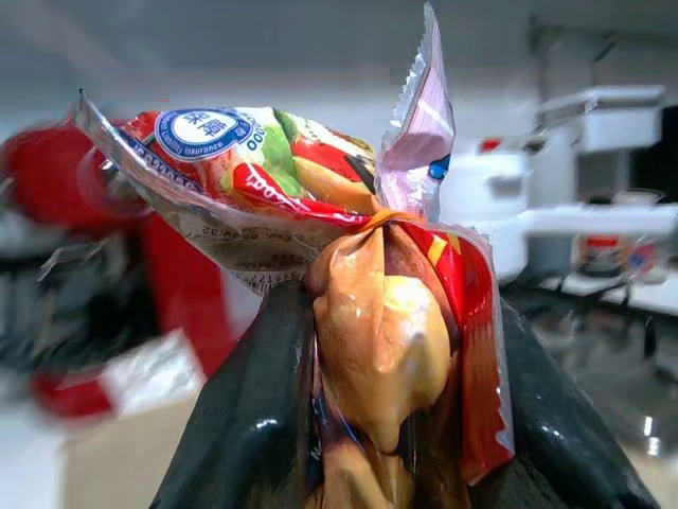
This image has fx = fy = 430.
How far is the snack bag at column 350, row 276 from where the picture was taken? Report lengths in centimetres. 7.6
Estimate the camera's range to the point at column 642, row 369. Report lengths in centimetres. 37.0
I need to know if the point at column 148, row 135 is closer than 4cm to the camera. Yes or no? no
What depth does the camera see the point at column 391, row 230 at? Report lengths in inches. 3.2
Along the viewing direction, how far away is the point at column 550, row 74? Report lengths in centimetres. 88.7
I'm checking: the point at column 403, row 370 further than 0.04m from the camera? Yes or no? yes
